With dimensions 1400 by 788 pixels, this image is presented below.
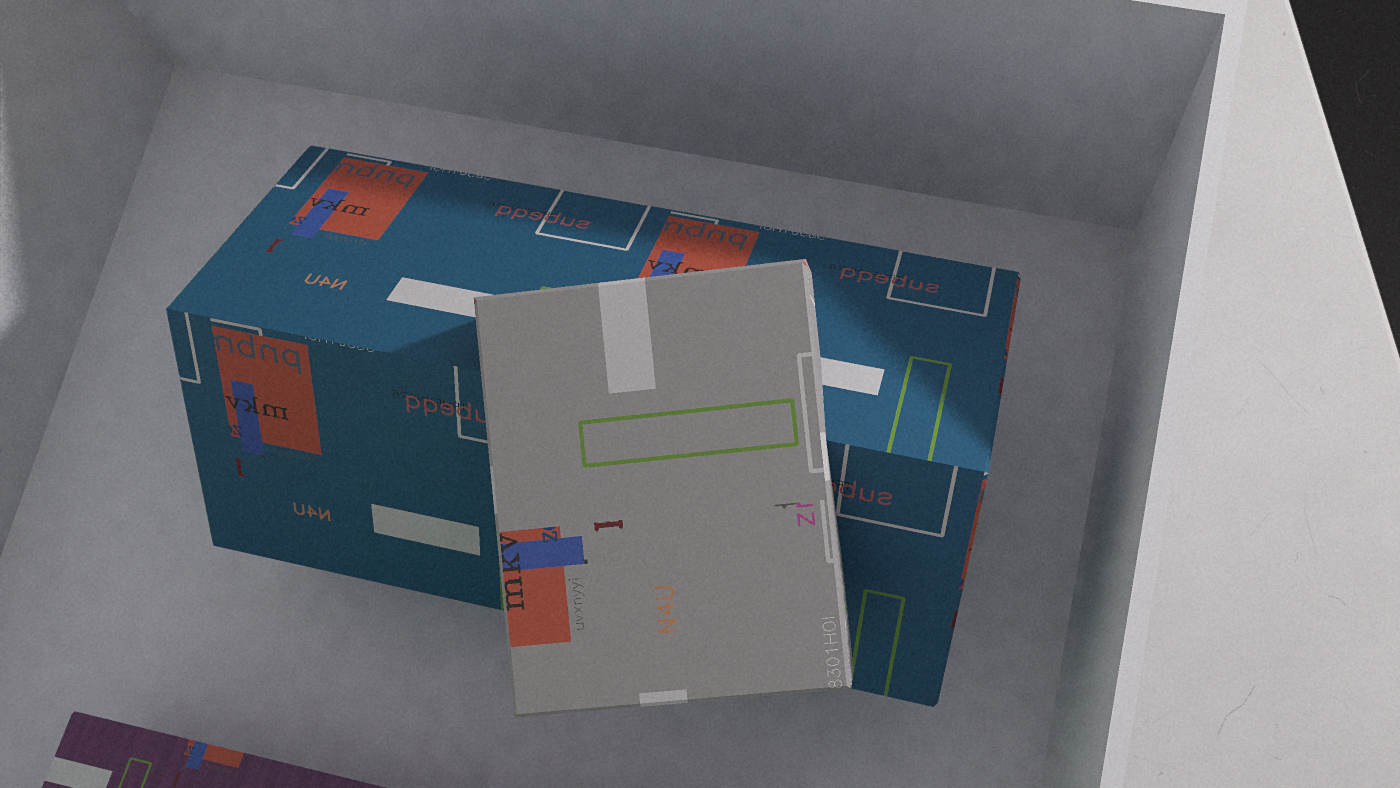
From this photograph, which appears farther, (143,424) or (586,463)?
(143,424)

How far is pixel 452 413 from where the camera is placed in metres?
0.353

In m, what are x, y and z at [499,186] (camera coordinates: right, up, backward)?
(-0.050, 0.052, -0.401)

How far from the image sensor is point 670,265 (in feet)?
1.240

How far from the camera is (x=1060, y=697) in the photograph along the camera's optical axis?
0.399 meters

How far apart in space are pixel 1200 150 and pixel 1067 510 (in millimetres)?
125

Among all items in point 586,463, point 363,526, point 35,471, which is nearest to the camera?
point 586,463

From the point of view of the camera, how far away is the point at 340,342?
13.74 inches

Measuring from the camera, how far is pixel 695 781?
1.362ft

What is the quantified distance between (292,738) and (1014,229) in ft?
0.794

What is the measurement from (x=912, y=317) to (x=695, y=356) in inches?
2.53

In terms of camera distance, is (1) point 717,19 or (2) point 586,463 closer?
(2) point 586,463

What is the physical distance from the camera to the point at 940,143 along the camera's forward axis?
0.423m

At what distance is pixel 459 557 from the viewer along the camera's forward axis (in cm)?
38.2

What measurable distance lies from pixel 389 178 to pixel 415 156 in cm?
7.6

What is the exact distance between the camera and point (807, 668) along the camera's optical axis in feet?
1.059

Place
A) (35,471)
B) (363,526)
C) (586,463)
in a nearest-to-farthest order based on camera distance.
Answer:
1. (586,463)
2. (363,526)
3. (35,471)

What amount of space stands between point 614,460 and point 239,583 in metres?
0.163

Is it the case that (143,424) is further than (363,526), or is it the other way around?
(143,424)

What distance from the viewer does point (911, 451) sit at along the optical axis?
0.330 m

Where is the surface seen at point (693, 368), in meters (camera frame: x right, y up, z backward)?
(-0.001, 0.005, -0.327)

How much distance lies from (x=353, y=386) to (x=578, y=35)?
116 millimetres

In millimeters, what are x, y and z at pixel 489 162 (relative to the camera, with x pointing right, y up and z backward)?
(-62, 68, -473)
